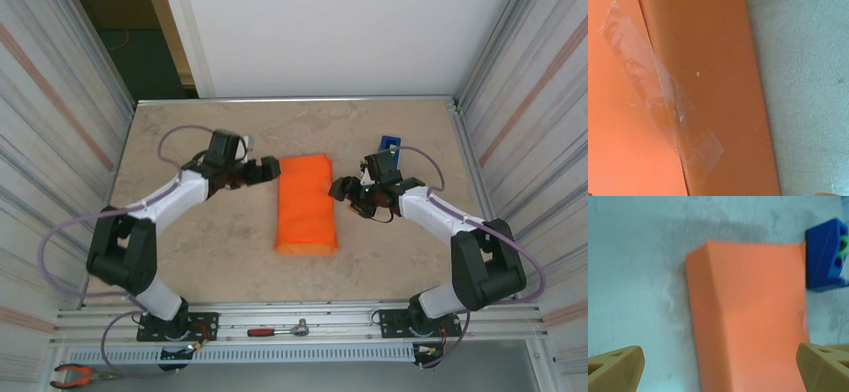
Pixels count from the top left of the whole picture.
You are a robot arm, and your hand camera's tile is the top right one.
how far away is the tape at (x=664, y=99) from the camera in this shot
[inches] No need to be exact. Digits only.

4

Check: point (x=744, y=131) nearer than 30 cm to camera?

yes

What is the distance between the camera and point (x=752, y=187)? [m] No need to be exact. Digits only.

0.15

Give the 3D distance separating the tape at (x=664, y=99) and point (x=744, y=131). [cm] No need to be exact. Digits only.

5

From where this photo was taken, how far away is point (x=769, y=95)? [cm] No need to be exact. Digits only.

17

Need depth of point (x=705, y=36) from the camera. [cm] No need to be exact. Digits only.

13

